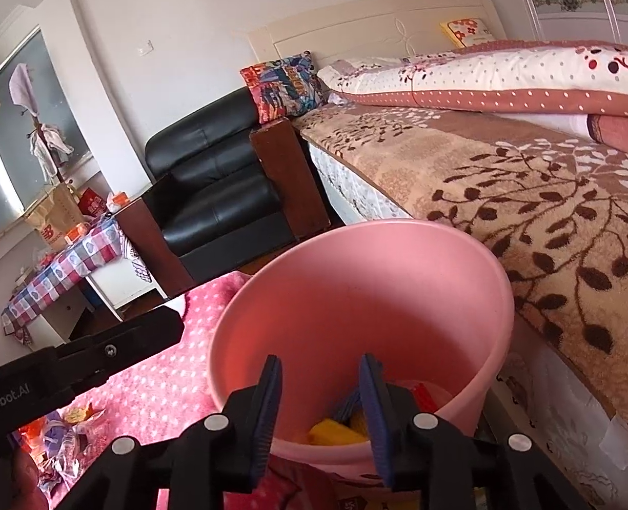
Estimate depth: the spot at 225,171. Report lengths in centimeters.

Close to 163.9 centimeters.

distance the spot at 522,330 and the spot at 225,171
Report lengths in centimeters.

Close to 164.9 centimeters.

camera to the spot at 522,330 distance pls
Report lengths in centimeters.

Looks like 21.5 centimeters.

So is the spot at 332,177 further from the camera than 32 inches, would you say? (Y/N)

Y.

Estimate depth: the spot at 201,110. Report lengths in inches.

It's 65.1 inches away.

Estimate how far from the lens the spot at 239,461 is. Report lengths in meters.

It's about 0.065 meters away.

